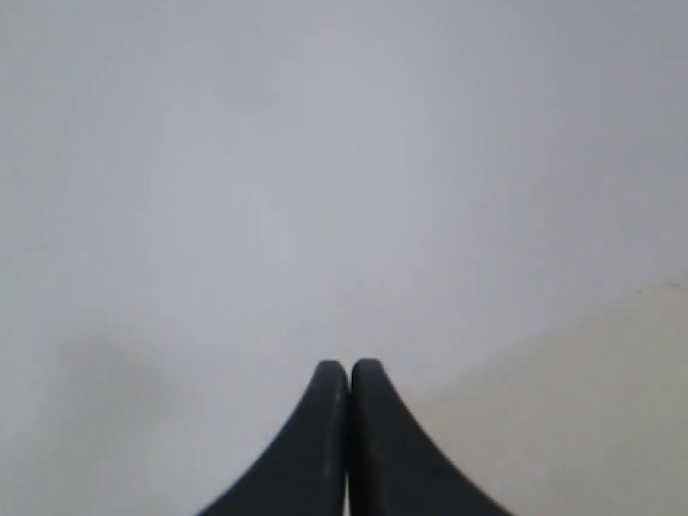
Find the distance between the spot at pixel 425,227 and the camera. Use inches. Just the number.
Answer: 25.4
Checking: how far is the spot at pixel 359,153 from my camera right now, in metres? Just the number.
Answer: 0.616
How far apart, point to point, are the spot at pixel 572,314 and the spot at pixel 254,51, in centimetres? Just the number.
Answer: 46.0
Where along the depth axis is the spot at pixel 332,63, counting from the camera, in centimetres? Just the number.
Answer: 59.1
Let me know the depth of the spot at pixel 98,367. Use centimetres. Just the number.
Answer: 62.1
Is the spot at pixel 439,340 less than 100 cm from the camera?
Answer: Yes
